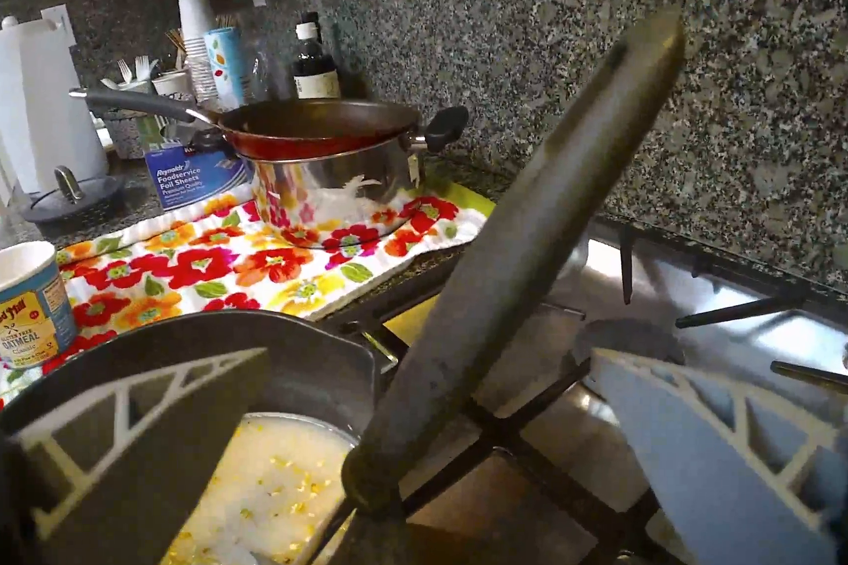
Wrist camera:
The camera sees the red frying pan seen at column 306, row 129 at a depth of 562 millimetres.
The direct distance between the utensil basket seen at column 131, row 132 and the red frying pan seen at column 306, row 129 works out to 535 millimetres.
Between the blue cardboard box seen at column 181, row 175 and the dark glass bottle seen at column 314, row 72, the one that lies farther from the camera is the dark glass bottle.
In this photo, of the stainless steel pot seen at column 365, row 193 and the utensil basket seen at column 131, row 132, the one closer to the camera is the stainless steel pot.
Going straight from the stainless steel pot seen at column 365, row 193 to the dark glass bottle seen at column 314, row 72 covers 357 millimetres.
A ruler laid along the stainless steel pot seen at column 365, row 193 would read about 175 millimetres.
